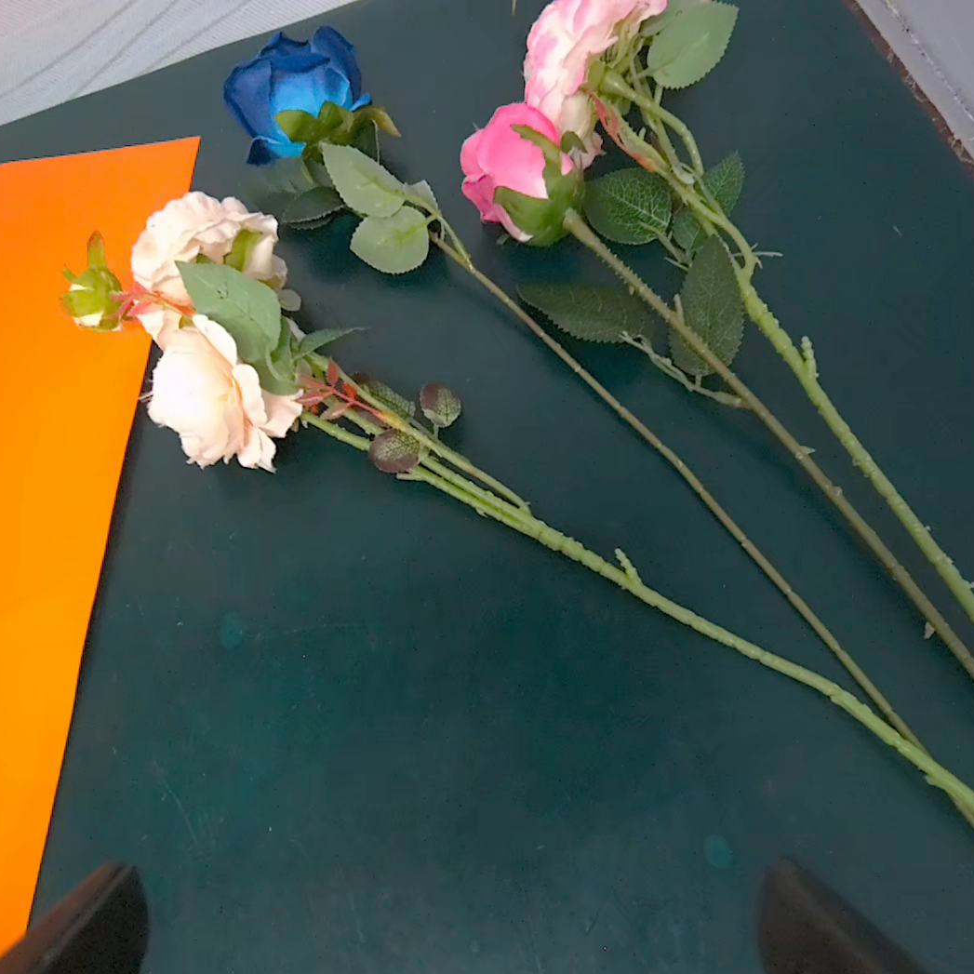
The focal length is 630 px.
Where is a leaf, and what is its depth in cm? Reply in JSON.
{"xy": [628, 206], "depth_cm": 32.3}
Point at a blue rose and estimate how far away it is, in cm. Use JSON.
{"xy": [300, 75], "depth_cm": 32.6}
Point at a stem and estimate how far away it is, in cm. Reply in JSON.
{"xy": [460, 258], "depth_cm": 32.7}
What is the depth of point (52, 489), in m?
0.324
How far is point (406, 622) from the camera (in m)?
0.268
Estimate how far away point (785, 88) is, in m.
0.332
